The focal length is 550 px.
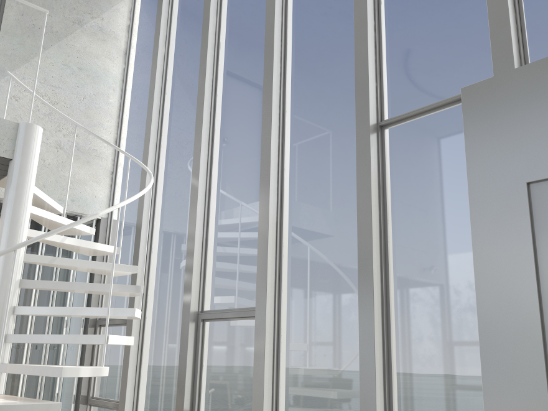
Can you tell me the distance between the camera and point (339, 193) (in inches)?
142

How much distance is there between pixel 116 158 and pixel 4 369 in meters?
2.94

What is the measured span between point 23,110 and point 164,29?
167 cm

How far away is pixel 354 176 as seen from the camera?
355 cm

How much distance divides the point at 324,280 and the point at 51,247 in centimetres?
343

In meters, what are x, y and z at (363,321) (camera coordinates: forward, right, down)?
(3.13, 0.51, 0.66)

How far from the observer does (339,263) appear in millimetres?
3495

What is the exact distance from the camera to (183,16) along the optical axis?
5773mm

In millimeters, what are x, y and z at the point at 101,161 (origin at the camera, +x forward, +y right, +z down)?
(6131, -1904, -482)

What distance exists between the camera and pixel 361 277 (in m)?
3.20

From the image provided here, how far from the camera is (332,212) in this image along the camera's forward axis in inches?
143

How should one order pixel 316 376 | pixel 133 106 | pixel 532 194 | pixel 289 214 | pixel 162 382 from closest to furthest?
1. pixel 532 194
2. pixel 316 376
3. pixel 289 214
4. pixel 162 382
5. pixel 133 106

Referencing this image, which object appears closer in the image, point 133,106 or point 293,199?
point 293,199

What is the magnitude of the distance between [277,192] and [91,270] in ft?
5.73

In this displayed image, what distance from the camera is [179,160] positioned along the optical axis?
5.24 m

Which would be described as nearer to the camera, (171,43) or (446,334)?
(446,334)

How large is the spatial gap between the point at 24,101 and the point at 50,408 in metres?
3.54

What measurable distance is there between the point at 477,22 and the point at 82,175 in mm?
4356

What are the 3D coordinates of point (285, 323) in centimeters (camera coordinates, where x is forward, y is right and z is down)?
(376, 8, 80)

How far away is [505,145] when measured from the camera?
2.69m

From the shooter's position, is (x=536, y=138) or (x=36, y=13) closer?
(x=536, y=138)

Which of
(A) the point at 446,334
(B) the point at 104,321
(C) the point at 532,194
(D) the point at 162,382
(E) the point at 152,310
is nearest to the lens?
(C) the point at 532,194

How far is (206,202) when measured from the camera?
185 inches
